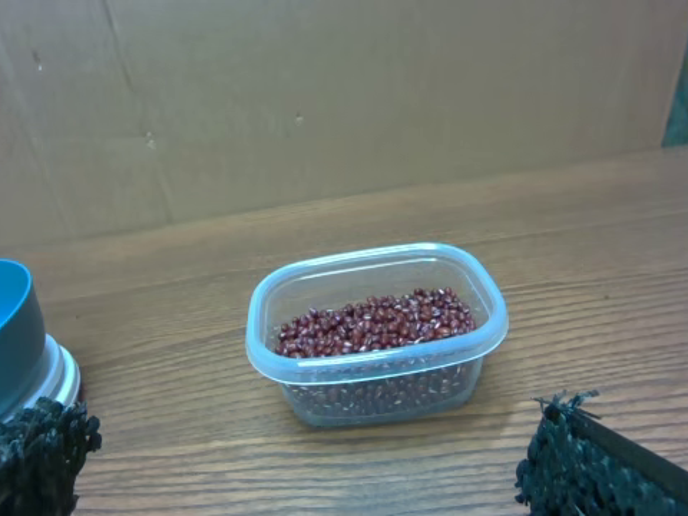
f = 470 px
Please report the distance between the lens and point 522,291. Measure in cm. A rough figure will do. It's 41 cm away.
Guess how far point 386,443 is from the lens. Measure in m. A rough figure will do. Close to 0.29 m.
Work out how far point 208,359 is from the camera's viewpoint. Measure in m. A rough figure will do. About 0.38 m.
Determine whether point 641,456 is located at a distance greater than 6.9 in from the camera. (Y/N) N
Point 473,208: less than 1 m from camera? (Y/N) Y
